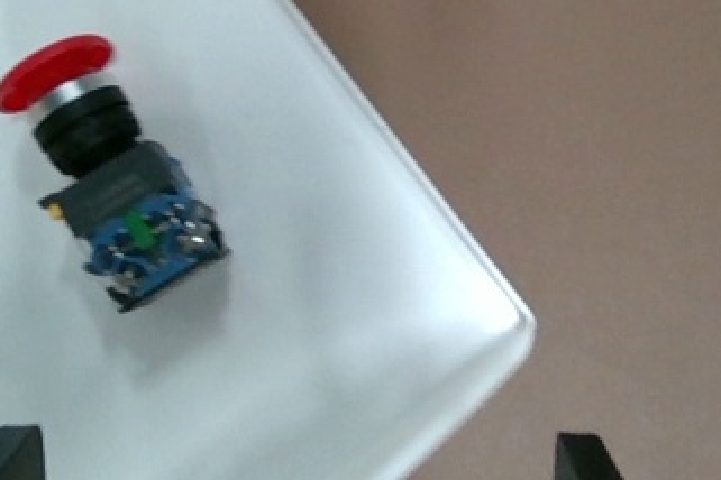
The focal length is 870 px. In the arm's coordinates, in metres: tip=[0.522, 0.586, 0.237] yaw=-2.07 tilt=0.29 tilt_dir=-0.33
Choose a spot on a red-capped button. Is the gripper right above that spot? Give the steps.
Red-capped button: at (81, 54)
Spot straight below the gripper: (344, 388)
Gap right in the image ≈ -0.075 m
Gap up in the image ≈ 0.099 m
Image right, in the arm's axes = (cos(yaw), sin(yaw)) = (cos(-2.07), sin(-2.07)) = (-0.479, -0.878)
Image up, in the arm's axes = (-sin(yaw), cos(yaw)) = (0.878, -0.479)
Move = gap right × image right + gap up × image up = -0.075 × (-0.479, -0.878) + 0.099 × (0.878, -0.479) = (0.123, 0.018) m
Goal = tip + move = (0.522, 0.586) + (0.123, 0.018) = (0.645, 0.604) m
Distance to move = √(0.123² + 0.018²) = 0.124 m
Lined up (within 0.02 m)? 0.124 ≥ 0.02, so no
